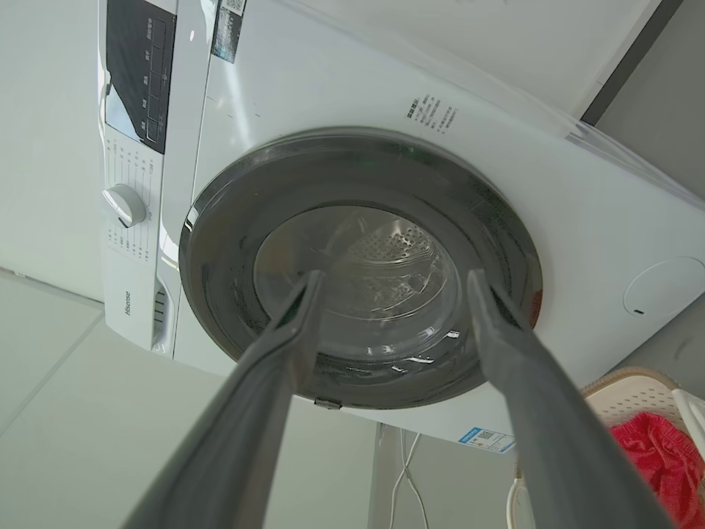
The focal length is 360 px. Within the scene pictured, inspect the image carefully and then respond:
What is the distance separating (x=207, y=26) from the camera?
14.30 inches

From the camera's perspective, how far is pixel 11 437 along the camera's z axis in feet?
3.63

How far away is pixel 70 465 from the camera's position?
110.1 centimetres

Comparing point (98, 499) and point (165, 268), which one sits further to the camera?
point (98, 499)

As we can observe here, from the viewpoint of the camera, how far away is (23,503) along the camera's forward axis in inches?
39.50

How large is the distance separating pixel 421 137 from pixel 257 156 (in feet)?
0.57

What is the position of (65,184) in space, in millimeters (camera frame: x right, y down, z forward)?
(-974, -272, 1311)

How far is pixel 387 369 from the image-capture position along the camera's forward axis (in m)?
0.62

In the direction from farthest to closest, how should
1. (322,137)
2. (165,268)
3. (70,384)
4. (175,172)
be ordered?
(70,384)
(165,268)
(175,172)
(322,137)

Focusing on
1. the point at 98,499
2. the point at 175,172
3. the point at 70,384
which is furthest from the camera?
the point at 70,384

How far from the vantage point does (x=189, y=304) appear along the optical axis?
0.61m

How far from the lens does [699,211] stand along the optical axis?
15.51 inches

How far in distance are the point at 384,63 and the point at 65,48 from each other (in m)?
1.13

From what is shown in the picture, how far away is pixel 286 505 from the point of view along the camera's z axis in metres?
1.27

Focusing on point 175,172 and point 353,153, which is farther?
point 175,172

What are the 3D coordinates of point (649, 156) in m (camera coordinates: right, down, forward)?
(0.606, -0.223, 0.672)

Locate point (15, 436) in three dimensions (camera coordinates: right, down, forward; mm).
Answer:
(-981, 501, 1116)

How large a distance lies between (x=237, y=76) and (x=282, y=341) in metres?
0.38

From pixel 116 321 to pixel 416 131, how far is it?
60.2 centimetres

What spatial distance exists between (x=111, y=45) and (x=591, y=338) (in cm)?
72.9

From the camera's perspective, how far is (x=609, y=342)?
0.53 metres

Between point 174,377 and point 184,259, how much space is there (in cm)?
108.7

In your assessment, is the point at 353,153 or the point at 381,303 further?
the point at 381,303
